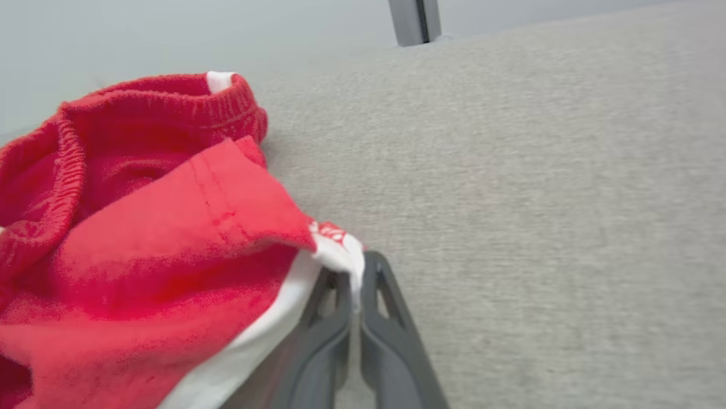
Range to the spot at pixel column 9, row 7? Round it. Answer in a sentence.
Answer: The image puts the spot at pixel column 9, row 7 at a depth of 0.70 m.
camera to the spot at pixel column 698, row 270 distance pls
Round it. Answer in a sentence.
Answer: In this image, the depth of the spot at pixel column 698, row 270 is roughly 0.13 m.
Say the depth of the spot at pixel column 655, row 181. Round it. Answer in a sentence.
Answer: The camera is separated from the spot at pixel column 655, row 181 by 0.16 m.
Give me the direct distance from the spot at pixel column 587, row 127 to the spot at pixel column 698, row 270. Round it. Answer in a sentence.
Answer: Measured point to point, the spot at pixel column 587, row 127 and the spot at pixel column 698, row 270 are 0.09 m apart.
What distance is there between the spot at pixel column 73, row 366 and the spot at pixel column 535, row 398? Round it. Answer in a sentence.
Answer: The actual distance between the spot at pixel column 73, row 366 and the spot at pixel column 535, row 398 is close to 0.13 m.
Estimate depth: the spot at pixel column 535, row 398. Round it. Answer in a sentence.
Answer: In this image, the depth of the spot at pixel column 535, row 398 is roughly 0.12 m.
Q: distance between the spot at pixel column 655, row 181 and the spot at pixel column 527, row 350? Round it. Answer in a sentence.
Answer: The direct distance between the spot at pixel column 655, row 181 and the spot at pixel column 527, row 350 works out to 0.09 m.
